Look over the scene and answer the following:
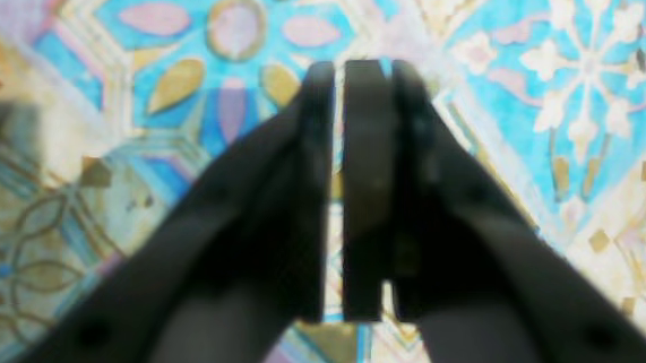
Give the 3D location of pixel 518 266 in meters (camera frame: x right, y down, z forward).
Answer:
(0.023, 0.010, 0.072)

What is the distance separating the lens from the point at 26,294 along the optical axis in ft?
0.514

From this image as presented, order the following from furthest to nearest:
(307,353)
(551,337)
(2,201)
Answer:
(307,353), (2,201), (551,337)

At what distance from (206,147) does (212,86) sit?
0.016 meters

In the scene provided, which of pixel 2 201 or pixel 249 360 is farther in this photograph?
pixel 2 201

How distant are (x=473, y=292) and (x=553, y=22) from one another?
147 mm

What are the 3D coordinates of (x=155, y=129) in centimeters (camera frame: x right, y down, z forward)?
(-4.2, -1.4, 16.0)

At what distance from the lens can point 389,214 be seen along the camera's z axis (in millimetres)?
94

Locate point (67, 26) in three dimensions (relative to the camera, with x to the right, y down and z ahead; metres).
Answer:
(-0.061, -0.037, 0.148)

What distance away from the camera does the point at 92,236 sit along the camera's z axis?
0.159 metres

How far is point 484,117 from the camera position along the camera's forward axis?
19.4cm

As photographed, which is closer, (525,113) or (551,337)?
(551,337)

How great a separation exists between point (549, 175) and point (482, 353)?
0.473ft

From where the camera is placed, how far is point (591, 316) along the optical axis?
65 mm

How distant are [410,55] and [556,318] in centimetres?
12.7

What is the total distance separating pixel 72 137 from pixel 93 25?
28 mm

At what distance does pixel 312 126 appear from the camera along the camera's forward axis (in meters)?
0.096

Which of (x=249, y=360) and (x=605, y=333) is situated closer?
(x=605, y=333)

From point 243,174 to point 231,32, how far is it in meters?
0.082

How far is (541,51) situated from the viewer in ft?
0.647

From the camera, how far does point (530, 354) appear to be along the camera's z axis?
0.210 feet

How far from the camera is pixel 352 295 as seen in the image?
0.327 ft

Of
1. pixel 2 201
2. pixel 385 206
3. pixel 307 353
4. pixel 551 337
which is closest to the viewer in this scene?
pixel 551 337
